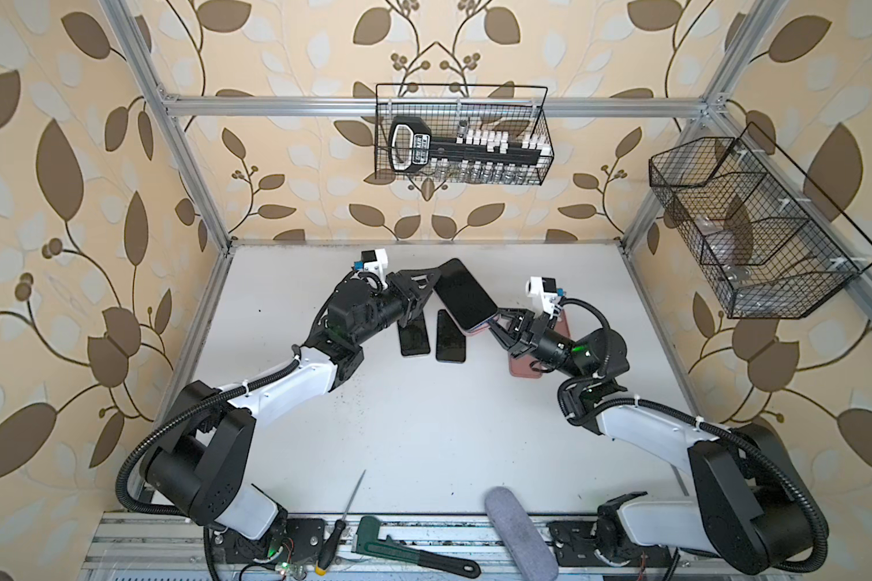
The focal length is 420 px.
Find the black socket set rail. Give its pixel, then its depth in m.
(412, 143), 0.842 m
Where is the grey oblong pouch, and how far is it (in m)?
(514, 529), 0.734 m
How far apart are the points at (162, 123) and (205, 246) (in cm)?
34.9
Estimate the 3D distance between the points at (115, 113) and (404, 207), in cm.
67.0
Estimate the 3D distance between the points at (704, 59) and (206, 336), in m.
1.266
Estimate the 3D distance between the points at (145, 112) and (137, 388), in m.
0.587
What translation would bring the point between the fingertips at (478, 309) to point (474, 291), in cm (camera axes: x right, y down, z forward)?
-0.6, -3.2, 0.8
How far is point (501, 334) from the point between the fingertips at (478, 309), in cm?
5.9
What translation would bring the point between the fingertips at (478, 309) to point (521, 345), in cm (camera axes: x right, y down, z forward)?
5.9, 5.5, -5.1
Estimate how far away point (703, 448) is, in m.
0.459
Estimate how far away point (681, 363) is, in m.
1.033
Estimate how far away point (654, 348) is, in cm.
101.3
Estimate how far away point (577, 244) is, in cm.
123.3
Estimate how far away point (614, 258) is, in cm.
120.0
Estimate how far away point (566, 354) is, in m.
0.687
